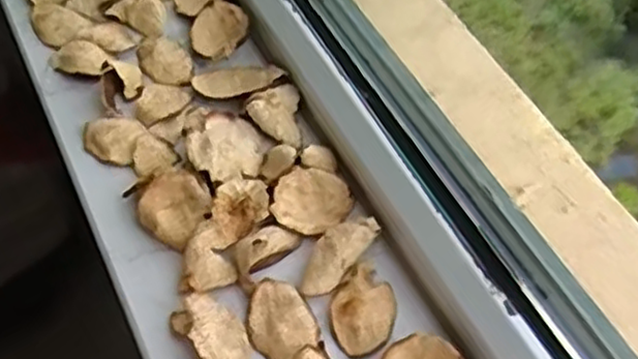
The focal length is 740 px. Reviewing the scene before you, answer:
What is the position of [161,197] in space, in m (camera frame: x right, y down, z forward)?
(-0.095, 0.011, 0.444)

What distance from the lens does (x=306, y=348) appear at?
0.39 meters

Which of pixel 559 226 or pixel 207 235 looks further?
pixel 559 226

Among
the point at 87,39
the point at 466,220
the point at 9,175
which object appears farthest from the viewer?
the point at 9,175

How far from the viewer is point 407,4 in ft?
1.78

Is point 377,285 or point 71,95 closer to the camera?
point 377,285

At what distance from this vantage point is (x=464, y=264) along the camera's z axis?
1.274 ft

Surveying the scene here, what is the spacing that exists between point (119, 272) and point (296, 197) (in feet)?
0.37

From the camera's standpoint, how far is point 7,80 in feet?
3.49

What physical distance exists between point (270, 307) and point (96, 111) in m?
0.20

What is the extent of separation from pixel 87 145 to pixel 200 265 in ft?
0.41

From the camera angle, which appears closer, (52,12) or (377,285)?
(377,285)

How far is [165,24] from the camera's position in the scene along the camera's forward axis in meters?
0.54

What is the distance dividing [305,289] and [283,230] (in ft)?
0.13

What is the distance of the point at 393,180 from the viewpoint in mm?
426

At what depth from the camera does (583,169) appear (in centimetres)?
52.0

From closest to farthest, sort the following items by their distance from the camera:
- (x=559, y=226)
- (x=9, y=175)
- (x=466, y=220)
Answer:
(x=466, y=220) < (x=559, y=226) < (x=9, y=175)

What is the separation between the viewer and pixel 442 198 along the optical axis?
0.41 m

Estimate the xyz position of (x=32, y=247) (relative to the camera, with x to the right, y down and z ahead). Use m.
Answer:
(-0.476, 0.113, 1.217)

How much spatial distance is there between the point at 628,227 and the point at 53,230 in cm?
98.0

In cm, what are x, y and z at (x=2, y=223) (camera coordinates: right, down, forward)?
(-50.1, 7.0, 116.2)

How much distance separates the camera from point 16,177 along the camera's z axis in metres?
1.13

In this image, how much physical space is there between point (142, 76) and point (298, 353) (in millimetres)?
234
